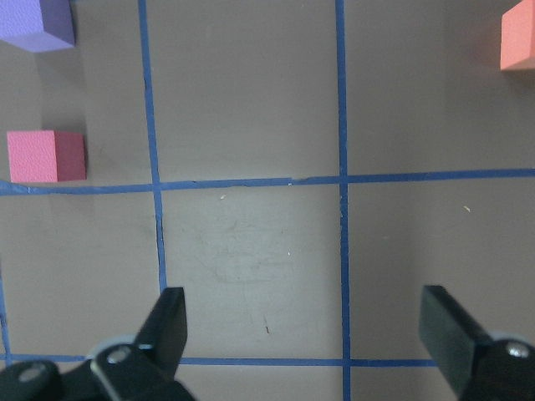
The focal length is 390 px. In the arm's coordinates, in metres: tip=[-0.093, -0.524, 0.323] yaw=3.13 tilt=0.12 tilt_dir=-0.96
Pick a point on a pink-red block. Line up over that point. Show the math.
Pink-red block: pixel (43, 156)
Where the gripper would land: (309, 201)
Gap right in the image: about -0.308 m
Gap up in the image: about 0.061 m
Image right, in the arm's axes = (cos(yaw), sin(yaw)) = (cos(3.13), sin(3.13)) = (-1.000, 0.012)
Image up, in the arm's axes = (-sin(yaw), cos(yaw)) = (-0.012, -1.000)
Move = gap right * image right + gap up * image up = -0.308 * (-1.000, 0.012) + 0.061 * (-0.012, -1.000) = (0.307, -0.065) m
Goal = tip + move = (-0.093, -0.524) + (0.307, -0.065) = (0.214, -0.589) m
Distance to move = sqrt(0.307^2 + (-0.065)^2) = 0.314 m
Lined up to begin with (within 0.02 m)? 0.314 >= 0.02, so no
